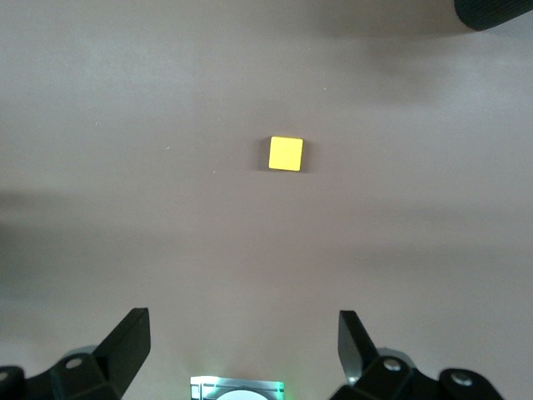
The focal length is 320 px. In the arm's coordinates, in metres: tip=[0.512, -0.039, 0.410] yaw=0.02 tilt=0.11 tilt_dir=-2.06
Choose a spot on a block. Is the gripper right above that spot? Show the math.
Block: pixel (286, 149)
Spot straight below the gripper: (272, 185)
Gap right in the picture ≈ 0.023 m
Gap up in the picture ≈ 0.066 m
Picture right, in the arm's axes = (cos(yaw), sin(yaw)) = (cos(0.02), sin(0.02)) = (1.000, 0.020)
Picture up, in the arm's axes = (-sin(yaw), cos(yaw)) = (-0.020, 1.000)
Move = gap right × picture right + gap up × picture up = 0.023 × (1.000, 0.020) + 0.066 × (-0.020, 1.000) = (0.022, 0.066) m
Goal = tip + move = (0.512, -0.039) + (0.022, 0.066) = (0.534, 0.027) m
Distance to move = √(0.022² + 0.066²) = 0.070 m
Lined up (within 0.02 m)? 0.070 ≥ 0.02, so no
